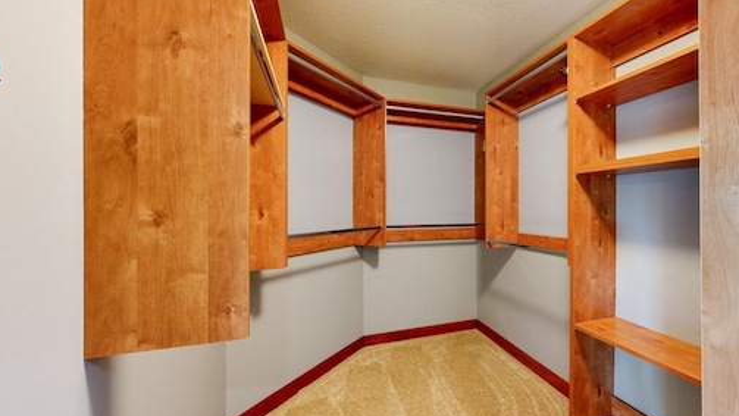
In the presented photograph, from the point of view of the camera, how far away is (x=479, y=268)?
2.77 metres

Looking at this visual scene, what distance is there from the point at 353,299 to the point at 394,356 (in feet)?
1.89

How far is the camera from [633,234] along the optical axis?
133 cm

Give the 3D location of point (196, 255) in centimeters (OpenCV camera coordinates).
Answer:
(-36, 10, 70)

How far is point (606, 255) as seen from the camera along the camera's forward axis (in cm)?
140

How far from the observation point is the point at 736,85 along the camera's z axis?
1.43 ft

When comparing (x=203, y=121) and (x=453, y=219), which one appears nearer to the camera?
(x=203, y=121)

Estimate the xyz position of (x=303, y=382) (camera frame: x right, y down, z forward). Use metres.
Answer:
(-0.40, 1.19, 2.07)

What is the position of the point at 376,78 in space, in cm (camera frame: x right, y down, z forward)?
(12, -118, 263)

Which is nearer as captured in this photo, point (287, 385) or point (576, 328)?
point (576, 328)

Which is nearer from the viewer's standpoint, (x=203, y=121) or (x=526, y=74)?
(x=203, y=121)

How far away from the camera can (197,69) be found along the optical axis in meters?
0.68

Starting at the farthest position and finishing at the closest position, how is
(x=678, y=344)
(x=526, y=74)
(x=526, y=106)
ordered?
(x=526, y=106) → (x=526, y=74) → (x=678, y=344)

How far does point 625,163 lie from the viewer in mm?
1104

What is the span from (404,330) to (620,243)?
74.1 inches

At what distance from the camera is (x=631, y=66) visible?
132cm

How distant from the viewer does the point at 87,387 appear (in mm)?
736

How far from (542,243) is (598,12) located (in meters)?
1.49

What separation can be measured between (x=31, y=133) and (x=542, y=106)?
7.84 ft

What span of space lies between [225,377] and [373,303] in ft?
4.08

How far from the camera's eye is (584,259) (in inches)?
54.4

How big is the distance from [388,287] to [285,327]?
100 centimetres

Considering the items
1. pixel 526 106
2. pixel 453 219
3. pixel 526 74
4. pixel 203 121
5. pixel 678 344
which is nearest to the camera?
pixel 203 121
